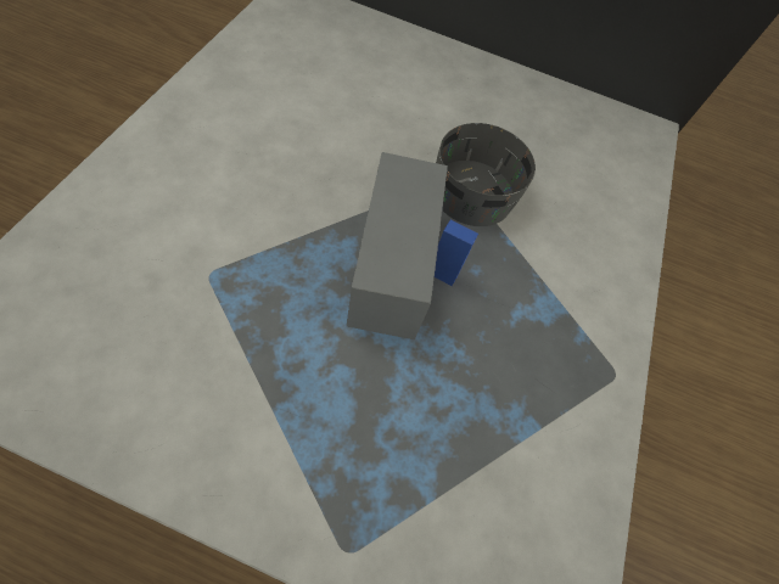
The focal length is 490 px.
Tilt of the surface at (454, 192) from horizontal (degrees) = 87 degrees
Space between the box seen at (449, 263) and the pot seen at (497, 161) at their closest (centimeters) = 8.7 centimetres
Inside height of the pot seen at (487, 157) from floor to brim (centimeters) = 7.5 centimetres
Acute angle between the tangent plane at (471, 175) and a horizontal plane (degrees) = 0 degrees
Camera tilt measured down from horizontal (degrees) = 60 degrees
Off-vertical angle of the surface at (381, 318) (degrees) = 0 degrees
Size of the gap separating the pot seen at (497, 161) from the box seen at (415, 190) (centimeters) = 1.3 centimetres
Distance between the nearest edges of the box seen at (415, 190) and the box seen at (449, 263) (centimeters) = 0.5 centimetres
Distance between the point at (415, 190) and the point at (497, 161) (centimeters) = 23.9 centimetres
